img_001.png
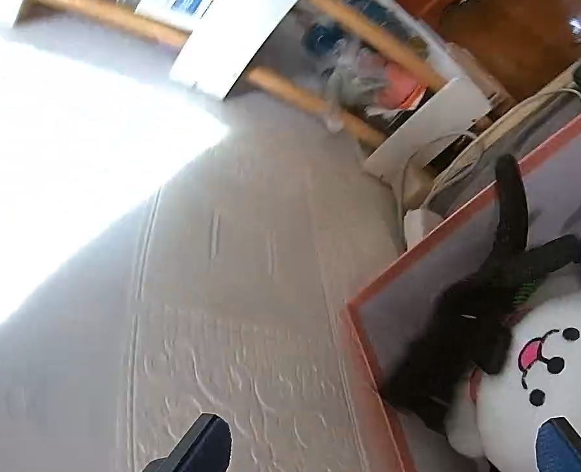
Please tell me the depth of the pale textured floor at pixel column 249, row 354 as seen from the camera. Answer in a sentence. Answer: I'd estimate 25.9 cm.
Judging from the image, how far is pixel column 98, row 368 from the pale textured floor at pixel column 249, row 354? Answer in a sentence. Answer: It comes to 10.3 cm.
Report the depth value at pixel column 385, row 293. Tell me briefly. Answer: Approximately 30.0 cm.
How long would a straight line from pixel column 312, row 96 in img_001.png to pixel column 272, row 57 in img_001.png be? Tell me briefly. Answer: Straight line: 10.1 cm.
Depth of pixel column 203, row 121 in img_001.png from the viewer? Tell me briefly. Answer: Somewhere near 38.6 cm.
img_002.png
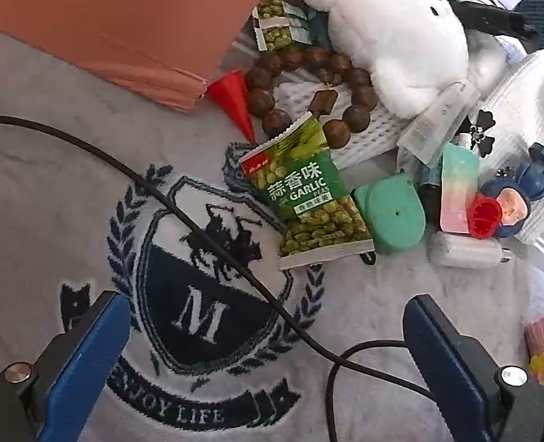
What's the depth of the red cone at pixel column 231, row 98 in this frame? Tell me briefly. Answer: About 22.6 cm.
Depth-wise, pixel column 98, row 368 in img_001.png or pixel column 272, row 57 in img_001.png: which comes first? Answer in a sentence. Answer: Pixel column 98, row 368 in img_001.png is in front.
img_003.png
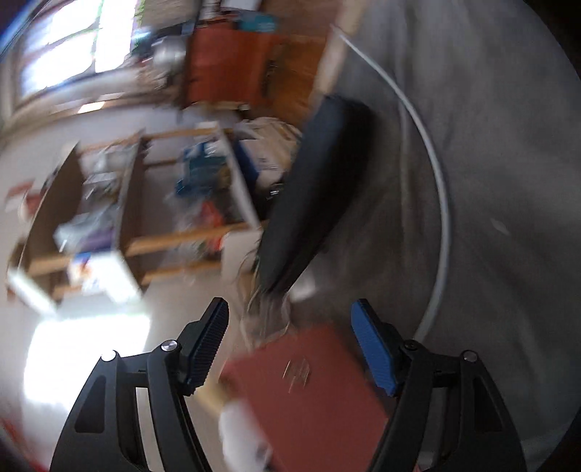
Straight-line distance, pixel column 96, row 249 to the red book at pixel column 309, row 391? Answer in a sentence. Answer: I get 50.1 cm.
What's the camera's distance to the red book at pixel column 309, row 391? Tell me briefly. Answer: Around 18.9 cm.
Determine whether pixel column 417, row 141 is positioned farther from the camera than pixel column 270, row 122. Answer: no
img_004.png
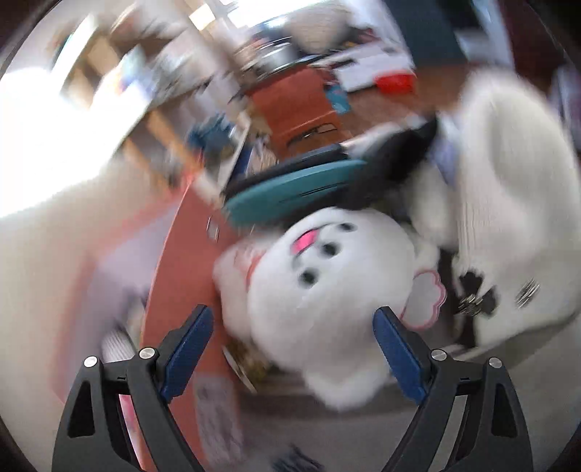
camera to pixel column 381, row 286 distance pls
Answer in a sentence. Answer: Its depth is about 12.3 cm.
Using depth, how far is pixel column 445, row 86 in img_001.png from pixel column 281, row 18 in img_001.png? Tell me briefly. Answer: ~20.6 cm
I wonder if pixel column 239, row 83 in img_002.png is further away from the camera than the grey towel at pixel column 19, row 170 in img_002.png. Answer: yes
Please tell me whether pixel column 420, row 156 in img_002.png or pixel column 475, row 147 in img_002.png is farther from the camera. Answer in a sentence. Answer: Pixel column 475, row 147 in img_002.png lies farther out.
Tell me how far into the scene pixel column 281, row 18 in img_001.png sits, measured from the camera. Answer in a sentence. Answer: It's 33.8 cm away.
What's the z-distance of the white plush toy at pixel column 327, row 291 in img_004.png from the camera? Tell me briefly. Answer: Somewhere near 12.5 cm.
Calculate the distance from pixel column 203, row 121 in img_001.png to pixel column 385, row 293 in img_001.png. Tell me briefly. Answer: Looks like 24.3 cm.
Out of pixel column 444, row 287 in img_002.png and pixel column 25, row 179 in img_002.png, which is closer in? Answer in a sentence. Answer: Pretty sure it's pixel column 25, row 179 in img_002.png.
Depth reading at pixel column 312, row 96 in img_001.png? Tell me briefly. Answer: Around 44.2 cm.
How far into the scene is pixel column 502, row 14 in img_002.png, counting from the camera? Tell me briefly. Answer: 23.5 cm, roughly.
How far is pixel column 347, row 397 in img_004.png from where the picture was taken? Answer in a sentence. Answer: I'd say 11.9 cm.
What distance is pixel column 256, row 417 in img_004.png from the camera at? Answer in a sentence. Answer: It's roughly 17.8 cm from the lens.
